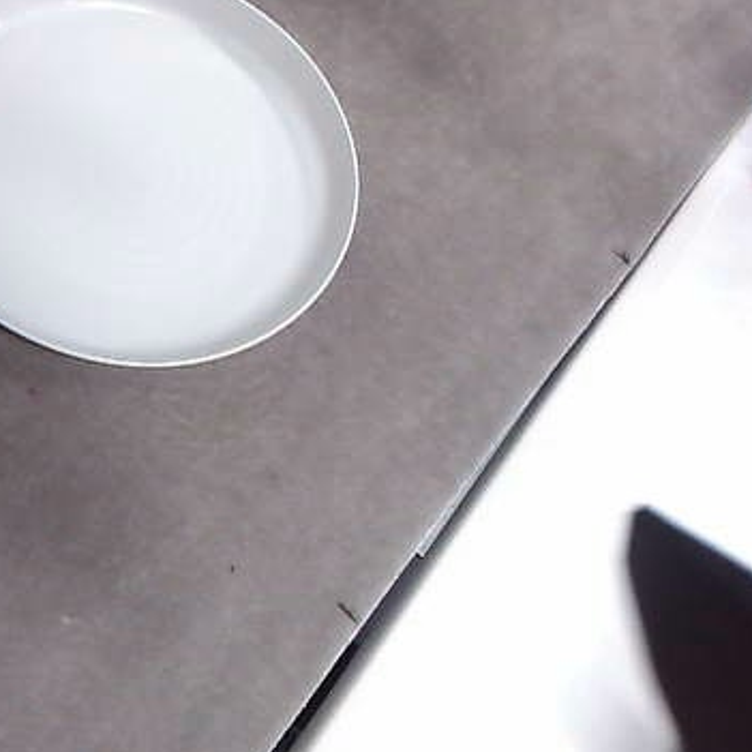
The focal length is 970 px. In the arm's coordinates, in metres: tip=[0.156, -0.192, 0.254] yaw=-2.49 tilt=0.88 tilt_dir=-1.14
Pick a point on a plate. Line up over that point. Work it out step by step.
Plate: pixel (123, 163)
Going straight down, the gripper lands at: (127, 721)
Gap right in the image ≈ -0.020 m
Gap up in the image ≈ 0.210 m
Image right, in the arm's axes = (cos(yaw), sin(yaw)) = (cos(-2.49), sin(-2.49)) = (-0.795, -0.606)
Image up, in the arm's axes = (-sin(yaw), cos(yaw)) = (0.606, -0.795)
Move = gap right * image right + gap up * image up = -0.020 * (-0.795, -0.606) + 0.210 * (0.606, -0.795) = (0.143, -0.155) m
Target = tip + move = (0.156, -0.192) + (0.143, -0.155) = (0.299, -0.347) m
Length of the move = sqrt(0.143^2 + (-0.155)^2) = 0.211 m
Lined up before the move (within 0.02 m)? 0.211 >= 0.02, so no
